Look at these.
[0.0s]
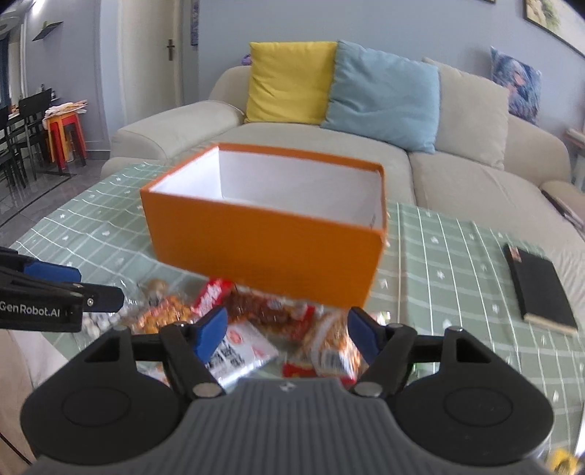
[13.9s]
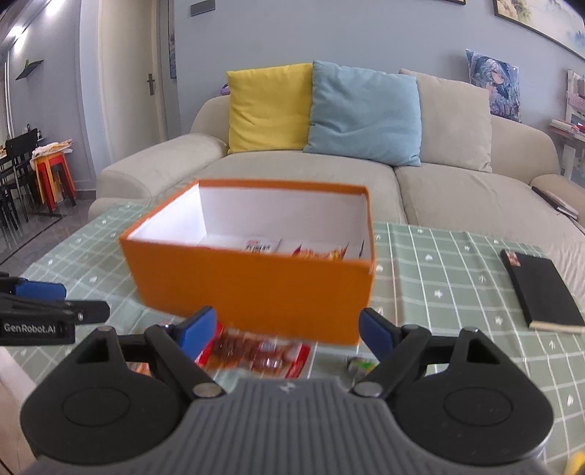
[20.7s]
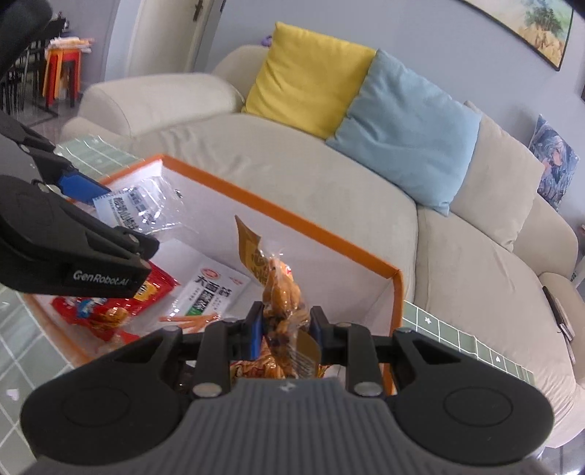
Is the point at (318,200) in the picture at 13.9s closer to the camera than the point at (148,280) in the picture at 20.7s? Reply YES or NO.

NO

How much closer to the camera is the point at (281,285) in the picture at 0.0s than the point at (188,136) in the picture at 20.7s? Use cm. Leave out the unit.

26.8

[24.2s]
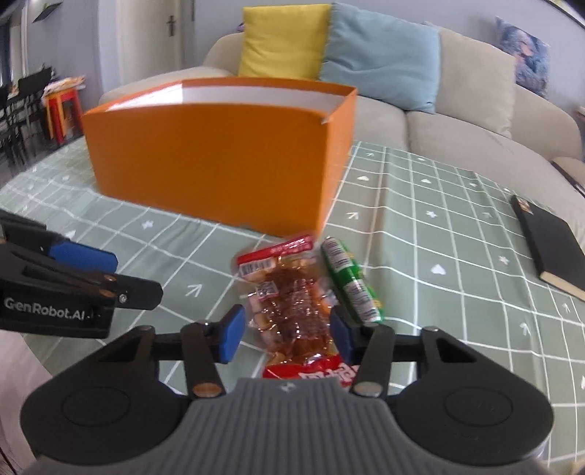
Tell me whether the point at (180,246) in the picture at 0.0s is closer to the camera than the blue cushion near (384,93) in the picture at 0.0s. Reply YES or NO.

YES

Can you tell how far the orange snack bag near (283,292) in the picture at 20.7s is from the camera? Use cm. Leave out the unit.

12.6

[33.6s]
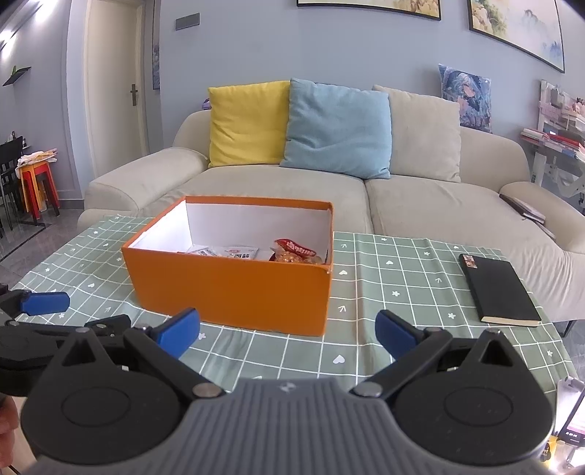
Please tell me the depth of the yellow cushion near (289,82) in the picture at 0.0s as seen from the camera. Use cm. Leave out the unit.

99.4

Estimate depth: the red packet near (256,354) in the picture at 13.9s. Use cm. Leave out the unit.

27.5

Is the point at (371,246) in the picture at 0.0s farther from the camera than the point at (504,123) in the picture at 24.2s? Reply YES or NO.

NO

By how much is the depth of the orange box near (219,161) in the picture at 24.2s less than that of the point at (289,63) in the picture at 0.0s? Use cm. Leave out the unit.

74.5

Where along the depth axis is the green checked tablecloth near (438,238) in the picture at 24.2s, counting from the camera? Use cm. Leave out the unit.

25.9

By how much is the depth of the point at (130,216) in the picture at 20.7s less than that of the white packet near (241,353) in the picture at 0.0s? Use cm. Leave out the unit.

8.4

